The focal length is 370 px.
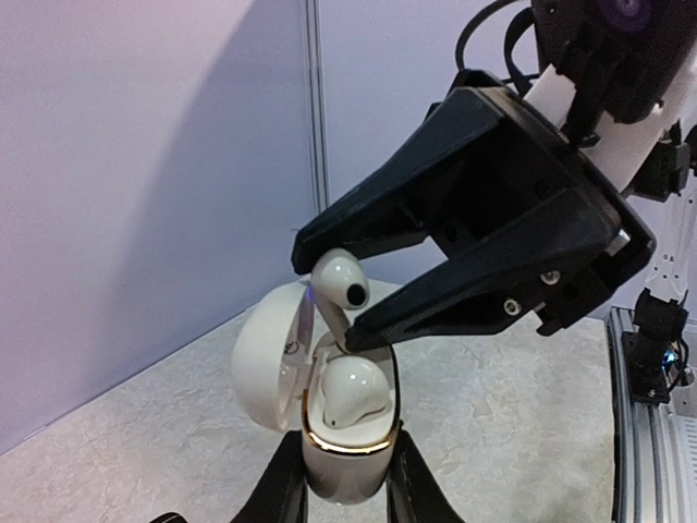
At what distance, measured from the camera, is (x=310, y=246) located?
0.096 meters

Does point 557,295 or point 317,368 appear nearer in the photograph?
point 317,368

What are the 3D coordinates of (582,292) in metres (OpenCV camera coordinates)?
(0.089, 0.014, 0.120)

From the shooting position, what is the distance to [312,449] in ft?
0.235

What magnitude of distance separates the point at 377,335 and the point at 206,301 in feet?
2.203

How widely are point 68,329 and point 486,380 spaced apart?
0.644 meters

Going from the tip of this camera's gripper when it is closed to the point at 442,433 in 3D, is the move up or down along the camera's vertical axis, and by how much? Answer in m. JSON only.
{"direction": "down", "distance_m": 0.170}

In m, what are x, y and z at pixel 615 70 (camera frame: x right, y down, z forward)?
(0.070, -0.048, 0.070)

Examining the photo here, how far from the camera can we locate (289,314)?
8.2cm

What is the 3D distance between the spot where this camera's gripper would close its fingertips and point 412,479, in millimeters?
29

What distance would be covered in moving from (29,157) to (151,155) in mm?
212

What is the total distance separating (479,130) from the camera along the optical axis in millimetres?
103

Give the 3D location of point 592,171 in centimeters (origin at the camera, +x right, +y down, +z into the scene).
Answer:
(8.3, -2.8, 10.3)

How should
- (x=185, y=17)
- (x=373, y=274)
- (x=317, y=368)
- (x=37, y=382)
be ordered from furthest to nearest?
1. (x=373, y=274)
2. (x=185, y=17)
3. (x=37, y=382)
4. (x=317, y=368)

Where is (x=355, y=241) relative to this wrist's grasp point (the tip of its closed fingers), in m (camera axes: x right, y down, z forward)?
(0.003, -0.057, 0.018)

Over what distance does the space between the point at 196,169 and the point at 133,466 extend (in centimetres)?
50.5

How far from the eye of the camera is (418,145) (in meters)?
0.103

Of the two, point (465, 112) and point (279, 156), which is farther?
point (279, 156)

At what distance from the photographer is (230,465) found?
38.2 centimetres

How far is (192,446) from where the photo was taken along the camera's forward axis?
40.7cm

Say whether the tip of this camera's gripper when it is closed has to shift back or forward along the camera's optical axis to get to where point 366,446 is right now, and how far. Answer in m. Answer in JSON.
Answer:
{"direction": "back", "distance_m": 0.022}

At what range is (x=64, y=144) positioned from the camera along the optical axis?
416mm

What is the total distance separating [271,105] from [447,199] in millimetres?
742

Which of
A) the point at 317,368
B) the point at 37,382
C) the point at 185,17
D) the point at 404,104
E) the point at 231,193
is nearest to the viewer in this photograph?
the point at 317,368

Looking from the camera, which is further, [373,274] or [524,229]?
[373,274]

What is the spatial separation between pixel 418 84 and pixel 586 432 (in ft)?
2.397

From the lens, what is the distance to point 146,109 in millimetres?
522
